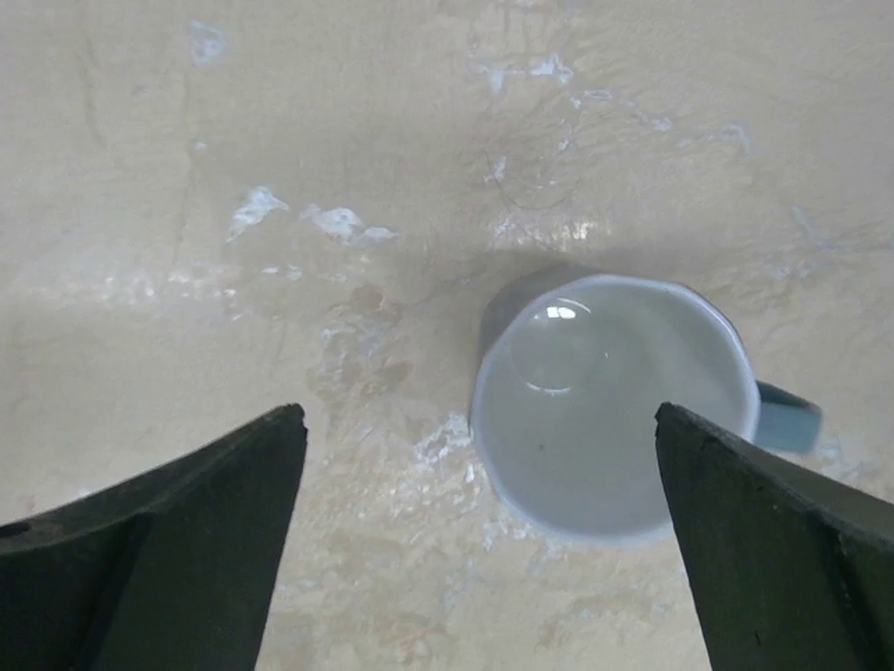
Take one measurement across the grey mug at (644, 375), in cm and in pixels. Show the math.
Physical size ≈ 8.1 cm
Opposite edges: (487, 466), (732, 326)
Size in the image = √((732 − 487)² + (466 − 326)²) = 282 px
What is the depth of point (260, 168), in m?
0.263
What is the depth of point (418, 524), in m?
0.299
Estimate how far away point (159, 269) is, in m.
0.269
